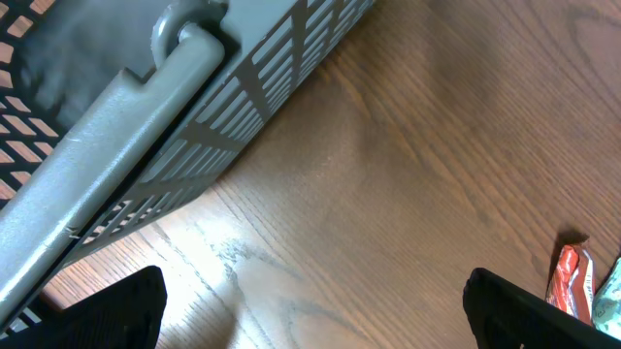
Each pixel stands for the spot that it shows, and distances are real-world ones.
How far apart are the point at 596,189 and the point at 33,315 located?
62.7 centimetres

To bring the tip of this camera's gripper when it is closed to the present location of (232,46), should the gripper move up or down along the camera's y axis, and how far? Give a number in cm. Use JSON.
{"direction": "up", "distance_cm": 8.1}

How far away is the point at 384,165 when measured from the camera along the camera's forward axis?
1.149ft

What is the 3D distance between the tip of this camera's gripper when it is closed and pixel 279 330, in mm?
286

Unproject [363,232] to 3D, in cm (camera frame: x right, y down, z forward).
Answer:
(5.6, 6.3, 34.8)

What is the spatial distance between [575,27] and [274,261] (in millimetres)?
434

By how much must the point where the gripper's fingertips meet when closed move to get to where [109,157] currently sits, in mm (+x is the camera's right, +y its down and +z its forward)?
(-65, -39, 6)

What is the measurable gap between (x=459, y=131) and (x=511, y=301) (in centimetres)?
31.2

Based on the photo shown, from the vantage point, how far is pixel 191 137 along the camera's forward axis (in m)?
0.149

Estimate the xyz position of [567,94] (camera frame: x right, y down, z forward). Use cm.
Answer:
(29.1, -9.2, 35.6)

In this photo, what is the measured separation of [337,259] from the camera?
0.347 metres

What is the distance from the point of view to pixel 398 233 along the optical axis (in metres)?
0.349

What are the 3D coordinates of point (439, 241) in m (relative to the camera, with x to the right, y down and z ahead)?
(0.141, 0.074, 0.350)

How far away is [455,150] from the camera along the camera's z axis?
1.155 ft

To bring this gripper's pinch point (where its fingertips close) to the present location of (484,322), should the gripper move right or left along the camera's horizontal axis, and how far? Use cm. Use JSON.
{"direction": "right", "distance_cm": 4.8}

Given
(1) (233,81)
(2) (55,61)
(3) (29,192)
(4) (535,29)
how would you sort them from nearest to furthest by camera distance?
(3) (29,192)
(1) (233,81)
(2) (55,61)
(4) (535,29)

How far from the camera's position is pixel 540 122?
0.355m

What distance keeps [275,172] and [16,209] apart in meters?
0.254

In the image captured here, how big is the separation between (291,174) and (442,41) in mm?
229

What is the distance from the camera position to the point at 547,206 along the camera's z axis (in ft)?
1.156

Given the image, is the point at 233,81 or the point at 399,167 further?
the point at 399,167

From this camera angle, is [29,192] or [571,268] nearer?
[29,192]

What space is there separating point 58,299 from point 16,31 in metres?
0.291

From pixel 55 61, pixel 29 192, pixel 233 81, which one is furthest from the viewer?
pixel 55 61

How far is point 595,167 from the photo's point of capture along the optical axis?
354mm

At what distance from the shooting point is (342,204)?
0.348 metres

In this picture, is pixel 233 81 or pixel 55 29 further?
pixel 55 29
